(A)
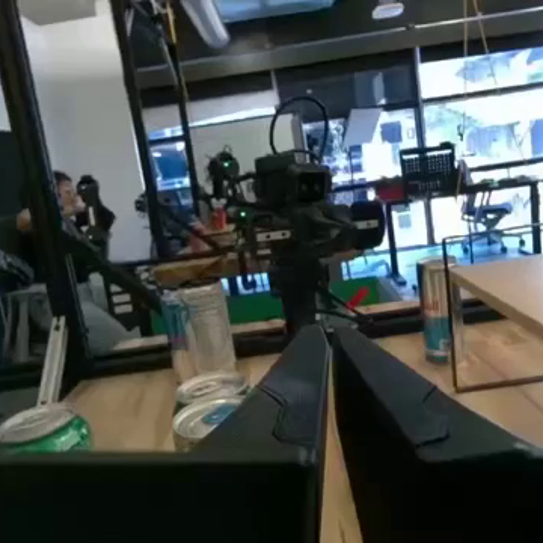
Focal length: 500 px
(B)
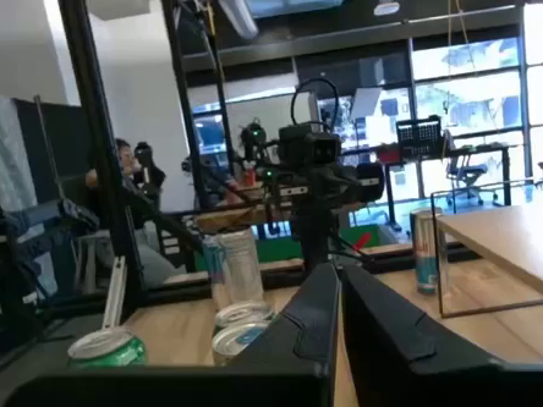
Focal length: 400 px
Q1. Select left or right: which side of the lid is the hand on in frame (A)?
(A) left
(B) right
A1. B

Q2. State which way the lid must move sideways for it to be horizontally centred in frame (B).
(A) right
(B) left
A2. A

